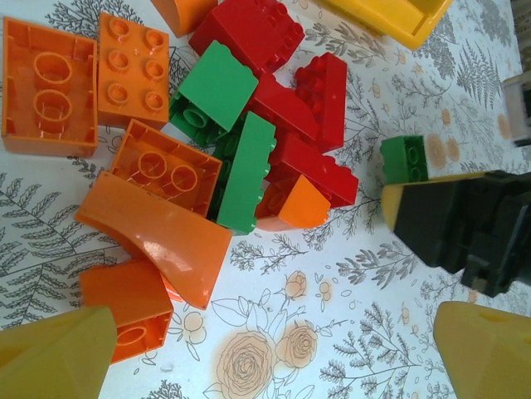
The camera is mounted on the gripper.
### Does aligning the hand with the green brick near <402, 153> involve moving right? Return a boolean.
true

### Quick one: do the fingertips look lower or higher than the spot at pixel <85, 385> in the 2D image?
higher

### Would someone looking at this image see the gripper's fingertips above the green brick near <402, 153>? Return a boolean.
false

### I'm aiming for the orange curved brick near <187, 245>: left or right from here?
left

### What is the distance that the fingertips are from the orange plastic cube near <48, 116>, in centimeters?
12.5cm

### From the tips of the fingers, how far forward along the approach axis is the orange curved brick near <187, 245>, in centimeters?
5.0cm

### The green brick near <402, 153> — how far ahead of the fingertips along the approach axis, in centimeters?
17.5cm

